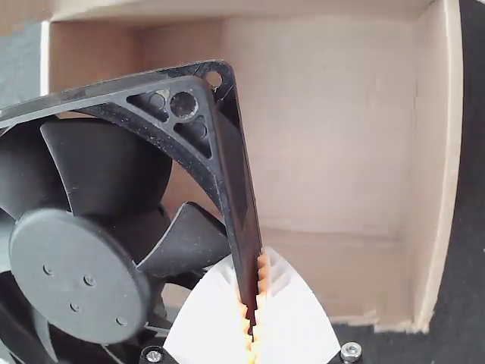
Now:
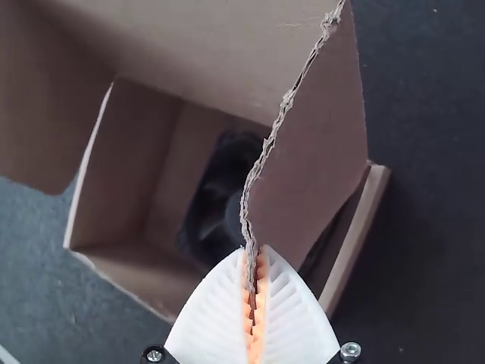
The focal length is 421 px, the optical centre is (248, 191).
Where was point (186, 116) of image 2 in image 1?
[152, 39]
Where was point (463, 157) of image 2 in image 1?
out of view
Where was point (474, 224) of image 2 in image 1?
out of view
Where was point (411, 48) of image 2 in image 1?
out of view
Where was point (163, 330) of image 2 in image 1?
hidden
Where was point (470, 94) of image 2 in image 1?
out of view
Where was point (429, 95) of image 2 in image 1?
out of view
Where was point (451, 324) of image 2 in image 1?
out of view
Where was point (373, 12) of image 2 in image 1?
out of view
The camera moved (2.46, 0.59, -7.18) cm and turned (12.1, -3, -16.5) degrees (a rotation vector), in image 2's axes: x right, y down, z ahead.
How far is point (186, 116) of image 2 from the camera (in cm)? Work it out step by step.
Same point in image 1: (152, 39)
Lens distortion: too large to triangulate
Depth by eye ~ 33.2 cm
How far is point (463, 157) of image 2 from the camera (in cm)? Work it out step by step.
Same point in image 1: out of view, so can't triangulate
Depth by eye ~ 25.4 cm
